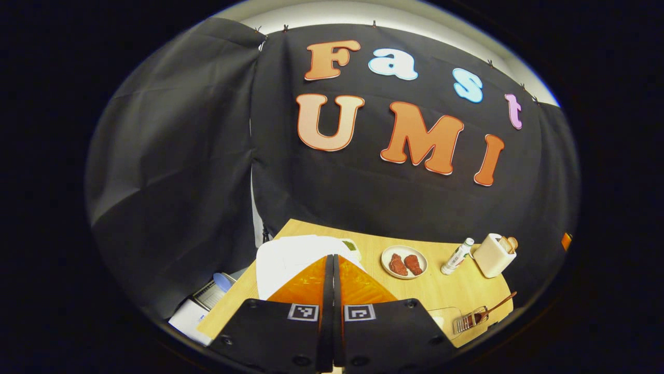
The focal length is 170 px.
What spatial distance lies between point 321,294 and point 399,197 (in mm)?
730

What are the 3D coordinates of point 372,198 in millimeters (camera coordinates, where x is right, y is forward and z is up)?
(186, 778, -51)

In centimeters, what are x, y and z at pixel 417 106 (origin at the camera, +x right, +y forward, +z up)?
(35.5, 55.5, 39.4)

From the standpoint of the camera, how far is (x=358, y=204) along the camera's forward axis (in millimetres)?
812

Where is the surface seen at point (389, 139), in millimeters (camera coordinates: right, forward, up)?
(237, 647, 235)

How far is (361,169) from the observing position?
2.413 feet

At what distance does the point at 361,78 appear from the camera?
1.836ft

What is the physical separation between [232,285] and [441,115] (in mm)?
1074

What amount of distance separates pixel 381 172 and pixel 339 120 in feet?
1.04

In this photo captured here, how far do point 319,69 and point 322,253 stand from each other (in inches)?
32.45

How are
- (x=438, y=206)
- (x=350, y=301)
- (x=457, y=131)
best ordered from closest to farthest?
(x=350, y=301)
(x=457, y=131)
(x=438, y=206)

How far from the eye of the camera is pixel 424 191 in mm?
698

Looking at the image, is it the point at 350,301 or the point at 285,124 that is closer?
the point at 350,301

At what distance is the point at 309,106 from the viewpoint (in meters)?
0.67

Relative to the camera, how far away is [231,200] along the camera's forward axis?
0.75m

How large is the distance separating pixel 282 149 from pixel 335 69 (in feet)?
1.72

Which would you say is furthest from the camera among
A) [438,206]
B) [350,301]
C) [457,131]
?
[438,206]

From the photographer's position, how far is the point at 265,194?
93.0 centimetres

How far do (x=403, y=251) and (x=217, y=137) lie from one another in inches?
39.44

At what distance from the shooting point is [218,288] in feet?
2.54

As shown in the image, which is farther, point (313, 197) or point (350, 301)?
point (313, 197)

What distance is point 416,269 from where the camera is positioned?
50.5cm

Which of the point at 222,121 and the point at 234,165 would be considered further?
the point at 234,165
